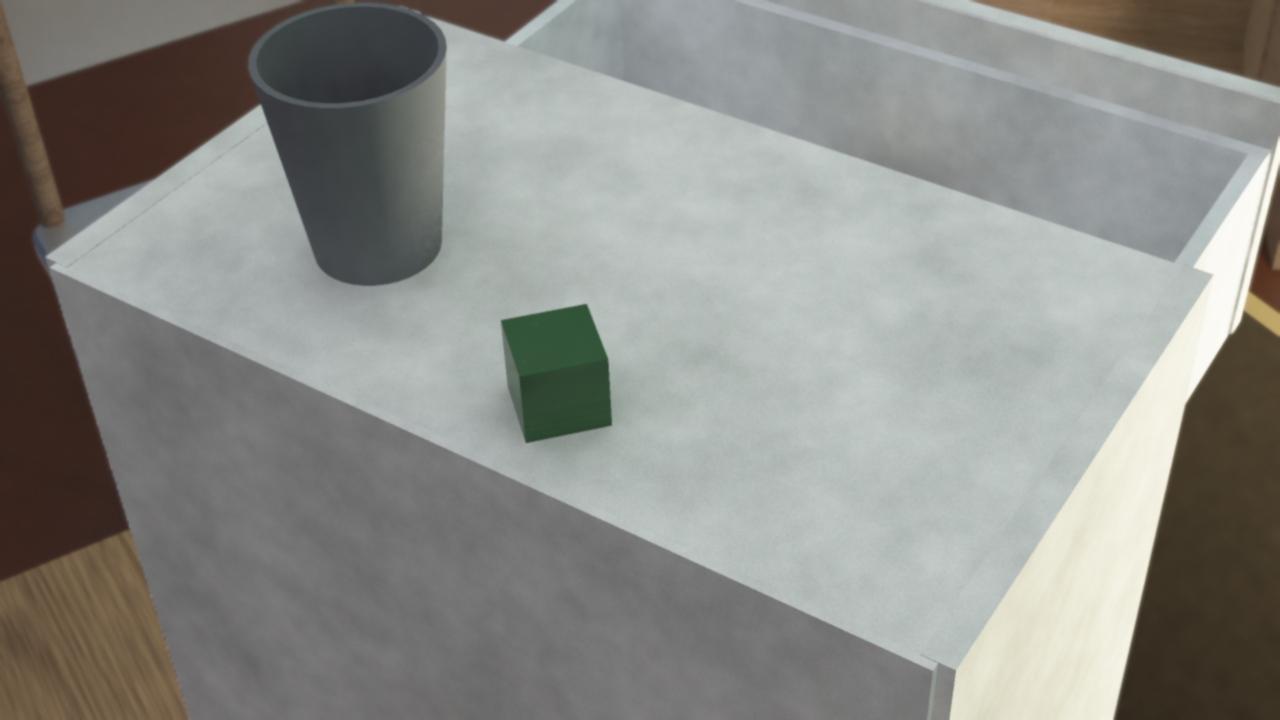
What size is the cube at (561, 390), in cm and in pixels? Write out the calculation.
Real size ~ 4.4 cm
Opposite edges: (545, 311), (570, 433)
Apparent size = sqrt((570 - 545)**2 + (433 - 311)**2) = 125 px
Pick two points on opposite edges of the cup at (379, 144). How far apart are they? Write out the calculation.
Real size ~ 6.2 cm
Opposite edges: (275, 144), (443, 144)
Apparent size = 443 - 275 = 168 px
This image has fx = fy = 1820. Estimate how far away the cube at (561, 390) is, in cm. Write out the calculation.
Distance = focal length * real size / apparent size = 1820 * 4.4 / 125 = 64.1 cm
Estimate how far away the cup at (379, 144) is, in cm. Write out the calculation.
Distance = focal length * real size / apparent size = 1820 * 6.2 / 168 = 67.2 cm
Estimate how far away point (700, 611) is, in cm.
60.9
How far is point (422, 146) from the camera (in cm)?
67.2
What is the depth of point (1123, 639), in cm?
82.1
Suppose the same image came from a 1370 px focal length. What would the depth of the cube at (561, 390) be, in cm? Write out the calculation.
Distance = focal length * real size / apparent size = 1370 * 4.4 / 125 = 48.2 cm
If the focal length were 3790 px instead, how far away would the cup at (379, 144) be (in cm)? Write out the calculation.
Distance = focal length * real size / apparent size = 3790 * 6.2 / 168 = 139.9 cm
